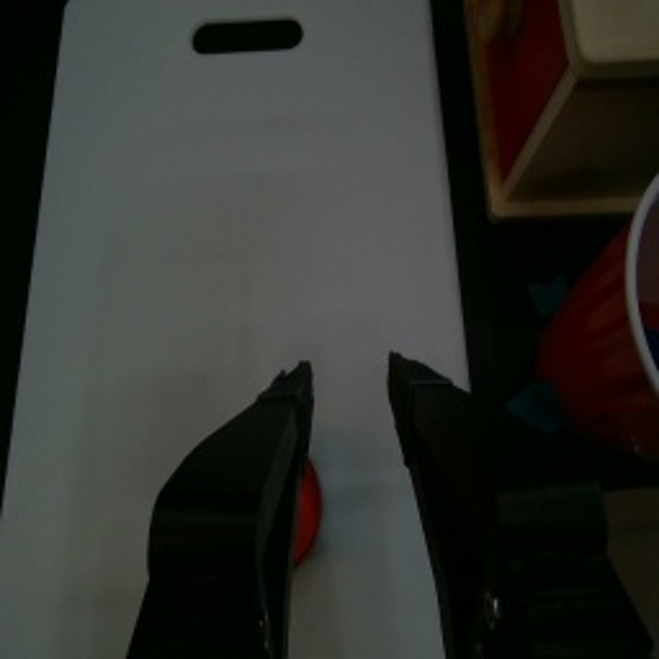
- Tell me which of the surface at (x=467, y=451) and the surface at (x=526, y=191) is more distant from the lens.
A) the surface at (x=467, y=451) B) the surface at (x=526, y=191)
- B) the surface at (x=526, y=191)
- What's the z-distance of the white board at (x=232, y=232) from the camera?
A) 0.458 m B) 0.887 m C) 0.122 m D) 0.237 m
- D) 0.237 m
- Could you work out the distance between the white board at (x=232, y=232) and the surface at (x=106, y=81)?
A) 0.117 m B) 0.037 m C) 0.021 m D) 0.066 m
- A) 0.117 m
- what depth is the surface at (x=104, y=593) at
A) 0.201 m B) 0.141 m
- A) 0.201 m
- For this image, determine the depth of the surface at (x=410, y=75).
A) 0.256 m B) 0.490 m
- A) 0.256 m
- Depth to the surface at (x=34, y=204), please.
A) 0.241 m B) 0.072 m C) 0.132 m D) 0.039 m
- A) 0.241 m
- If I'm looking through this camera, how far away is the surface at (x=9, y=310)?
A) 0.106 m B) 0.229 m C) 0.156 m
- B) 0.229 m
